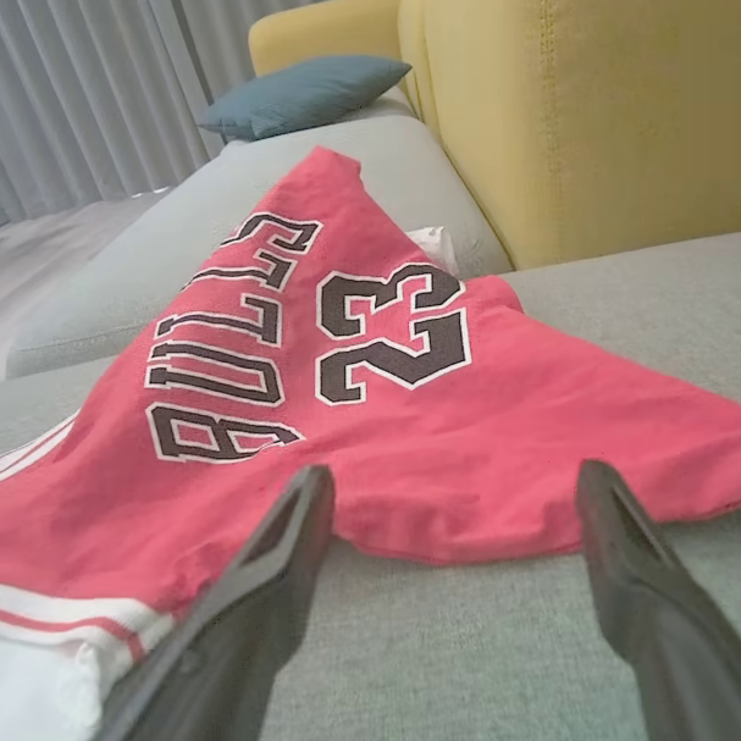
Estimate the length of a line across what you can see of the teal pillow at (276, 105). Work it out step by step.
Actual size: about 58.7 cm
Edges: (206, 129), (402, 63)
Size in pixels = sqrt((402 - 206)^2 + (129 - 63)^2) = 207 px
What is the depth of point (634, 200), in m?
0.526
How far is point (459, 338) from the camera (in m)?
0.274
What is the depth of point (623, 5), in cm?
44.7
